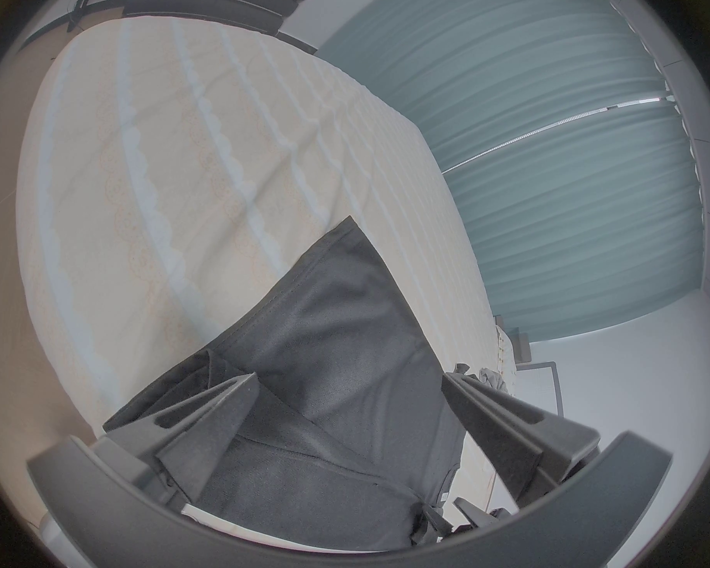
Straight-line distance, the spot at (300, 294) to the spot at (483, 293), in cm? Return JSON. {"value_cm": 125.1}
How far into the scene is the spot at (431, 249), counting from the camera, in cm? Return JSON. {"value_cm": 47.6}
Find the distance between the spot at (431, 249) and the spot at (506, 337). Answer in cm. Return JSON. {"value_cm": 131.7}
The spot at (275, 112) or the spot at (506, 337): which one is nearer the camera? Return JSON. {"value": "spot at (275, 112)"}
